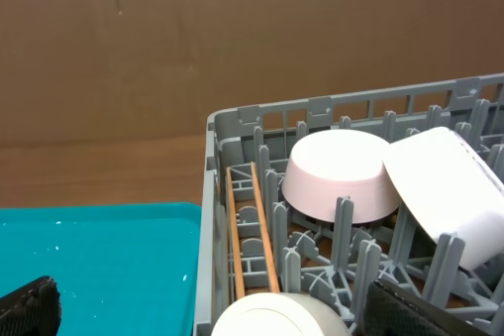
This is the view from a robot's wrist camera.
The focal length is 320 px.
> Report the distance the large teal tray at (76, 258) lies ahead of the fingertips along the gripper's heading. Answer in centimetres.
approximately 22.4 centimetres
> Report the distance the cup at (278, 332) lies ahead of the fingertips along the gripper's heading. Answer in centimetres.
approximately 2.7 centimetres
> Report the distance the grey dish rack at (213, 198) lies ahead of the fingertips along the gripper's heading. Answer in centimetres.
approximately 15.9 centimetres
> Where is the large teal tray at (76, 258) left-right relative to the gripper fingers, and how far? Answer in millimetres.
left: 157 millimetres
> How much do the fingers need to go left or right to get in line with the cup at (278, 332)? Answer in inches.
right: 1.2 inches
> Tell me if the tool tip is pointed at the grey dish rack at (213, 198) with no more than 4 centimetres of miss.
nope
